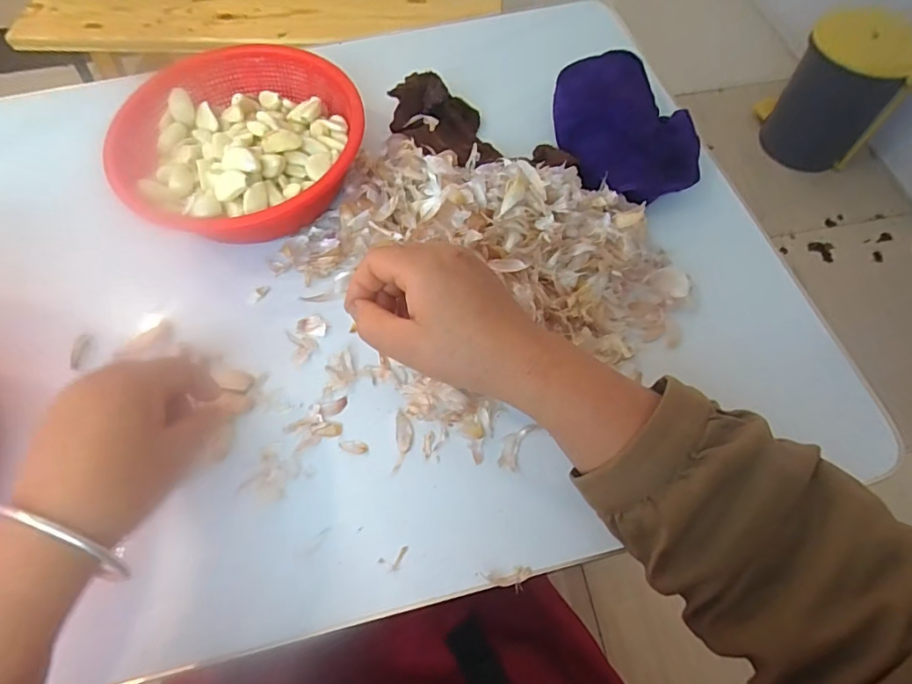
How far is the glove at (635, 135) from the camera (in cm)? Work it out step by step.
Endpoints: (627, 51), (628, 200)
True size ≈ 13.6 cm
Apparent size = √((628 − 627)² + (200 − 51)²) = 149 px
Focal length ≈ 510 px
Distance = focal length × true size ÷ apparent size = 510 × 13.6 ÷ 149 = 46.6 cm
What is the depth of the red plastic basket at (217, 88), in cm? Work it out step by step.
Endpoints: (103, 141), (362, 141)
True size ≈ 22.9 cm
Apparent size = 362 − 103 = 259 px
Distance = focal length × true size ÷ apparent size = 510 × 22.9 ÷ 259 = 45.1 cm
